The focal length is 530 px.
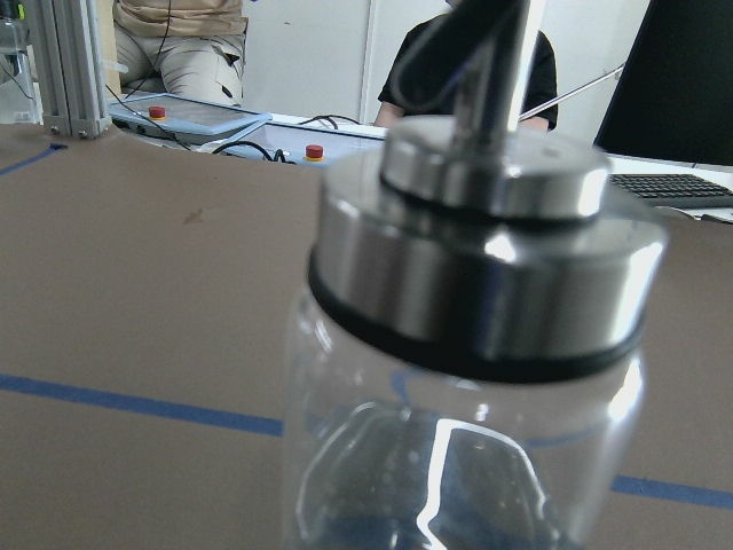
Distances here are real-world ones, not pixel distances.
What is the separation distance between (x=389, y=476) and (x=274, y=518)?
0.050m

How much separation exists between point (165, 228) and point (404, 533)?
319 mm

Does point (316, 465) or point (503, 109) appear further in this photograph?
point (316, 465)

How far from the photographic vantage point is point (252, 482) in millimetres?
227

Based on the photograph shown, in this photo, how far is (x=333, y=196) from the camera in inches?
10.36

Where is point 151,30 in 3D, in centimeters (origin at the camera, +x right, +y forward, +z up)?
(-62.0, 151.8, 69.7)

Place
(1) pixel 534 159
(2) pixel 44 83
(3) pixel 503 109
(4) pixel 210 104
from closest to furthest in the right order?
(3) pixel 503 109, (1) pixel 534 159, (2) pixel 44 83, (4) pixel 210 104

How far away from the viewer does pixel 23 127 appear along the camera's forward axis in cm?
61.8

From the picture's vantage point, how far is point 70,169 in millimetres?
528

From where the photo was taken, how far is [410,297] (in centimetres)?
21.5

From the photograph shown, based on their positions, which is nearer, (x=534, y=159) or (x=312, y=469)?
(x=534, y=159)

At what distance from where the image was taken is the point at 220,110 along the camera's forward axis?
1111mm

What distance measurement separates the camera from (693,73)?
62.8 cm

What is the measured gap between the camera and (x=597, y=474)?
25.0 centimetres

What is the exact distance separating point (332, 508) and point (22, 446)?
0.455 feet

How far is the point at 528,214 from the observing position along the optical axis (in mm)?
199

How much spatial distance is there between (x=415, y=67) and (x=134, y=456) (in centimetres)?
20.8

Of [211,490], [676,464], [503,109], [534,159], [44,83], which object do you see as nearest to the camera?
[503,109]

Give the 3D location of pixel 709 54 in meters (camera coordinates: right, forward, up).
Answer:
(0.401, 0.618, 0.257)

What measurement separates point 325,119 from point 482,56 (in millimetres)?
1102

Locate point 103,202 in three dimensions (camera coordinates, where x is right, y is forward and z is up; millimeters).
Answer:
(-233, 466, 63)

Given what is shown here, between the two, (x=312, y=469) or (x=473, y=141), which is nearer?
(x=473, y=141)

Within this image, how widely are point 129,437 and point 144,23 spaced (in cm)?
158.1
